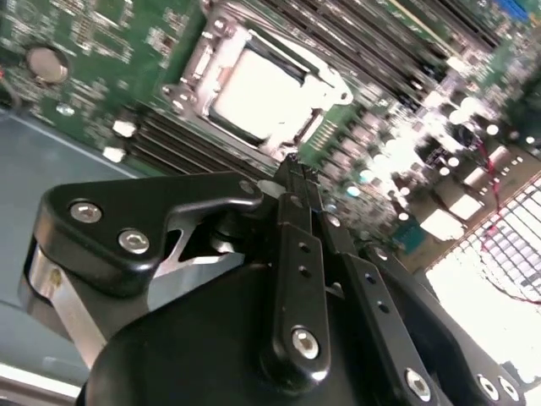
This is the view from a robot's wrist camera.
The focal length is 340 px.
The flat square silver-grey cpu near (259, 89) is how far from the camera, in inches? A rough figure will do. 8 inches
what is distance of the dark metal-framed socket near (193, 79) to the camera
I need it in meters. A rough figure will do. 0.20 meters
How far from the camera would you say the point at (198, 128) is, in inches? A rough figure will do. 9 inches
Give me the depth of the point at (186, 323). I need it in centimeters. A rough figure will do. 6 centimeters
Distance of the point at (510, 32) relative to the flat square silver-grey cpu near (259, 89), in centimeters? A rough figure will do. 15 centimeters
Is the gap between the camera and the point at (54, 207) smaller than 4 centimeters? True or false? False
